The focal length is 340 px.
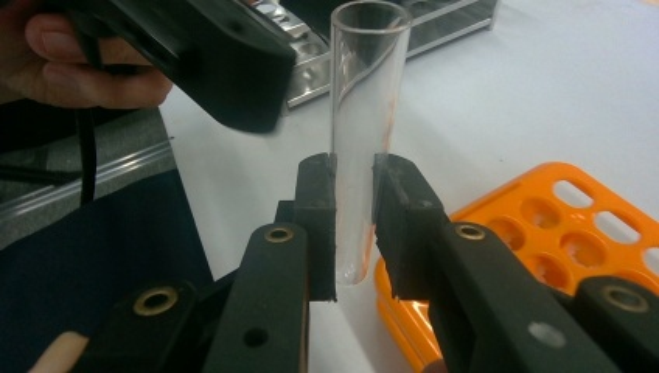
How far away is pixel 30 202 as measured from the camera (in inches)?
45.69

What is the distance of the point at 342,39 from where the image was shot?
0.223 feet

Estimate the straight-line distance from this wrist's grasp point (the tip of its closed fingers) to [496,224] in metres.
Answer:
0.09

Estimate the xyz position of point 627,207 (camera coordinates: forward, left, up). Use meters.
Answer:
(0.156, -0.139, -0.009)

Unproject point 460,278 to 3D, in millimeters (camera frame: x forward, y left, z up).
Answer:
(64, -25, -17)

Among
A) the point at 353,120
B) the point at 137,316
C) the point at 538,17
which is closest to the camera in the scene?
the point at 137,316

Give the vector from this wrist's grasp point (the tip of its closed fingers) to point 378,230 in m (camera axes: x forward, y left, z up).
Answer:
(-0.016, -0.005, -0.004)

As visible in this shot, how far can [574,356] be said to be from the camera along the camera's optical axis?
45mm

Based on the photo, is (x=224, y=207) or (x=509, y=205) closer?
(x=509, y=205)

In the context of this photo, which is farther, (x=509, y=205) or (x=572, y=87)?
(x=572, y=87)

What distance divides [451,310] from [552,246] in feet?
0.34

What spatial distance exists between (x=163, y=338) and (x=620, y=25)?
0.46 m

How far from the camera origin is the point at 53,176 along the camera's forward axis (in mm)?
1168

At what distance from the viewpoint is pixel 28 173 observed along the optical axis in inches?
44.70

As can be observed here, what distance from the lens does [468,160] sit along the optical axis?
24.4cm

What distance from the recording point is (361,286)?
194mm

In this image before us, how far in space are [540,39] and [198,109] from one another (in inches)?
13.32

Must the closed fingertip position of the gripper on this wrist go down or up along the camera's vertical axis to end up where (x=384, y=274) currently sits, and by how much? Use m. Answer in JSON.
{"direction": "down", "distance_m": 0.030}

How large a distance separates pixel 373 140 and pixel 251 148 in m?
0.21

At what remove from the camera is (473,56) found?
0.32m

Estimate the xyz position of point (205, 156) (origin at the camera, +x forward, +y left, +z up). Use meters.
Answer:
(0.274, 0.099, 0.026)

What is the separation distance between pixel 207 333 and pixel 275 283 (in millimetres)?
19

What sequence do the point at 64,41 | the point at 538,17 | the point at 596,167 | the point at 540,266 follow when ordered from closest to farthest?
the point at 64,41
the point at 540,266
the point at 596,167
the point at 538,17

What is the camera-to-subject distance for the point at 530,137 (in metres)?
0.25

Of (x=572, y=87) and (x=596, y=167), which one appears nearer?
(x=596, y=167)

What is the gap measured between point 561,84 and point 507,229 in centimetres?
20.3

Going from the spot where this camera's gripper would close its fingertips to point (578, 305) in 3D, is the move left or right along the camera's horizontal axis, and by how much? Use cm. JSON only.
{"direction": "right", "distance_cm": 3.7}
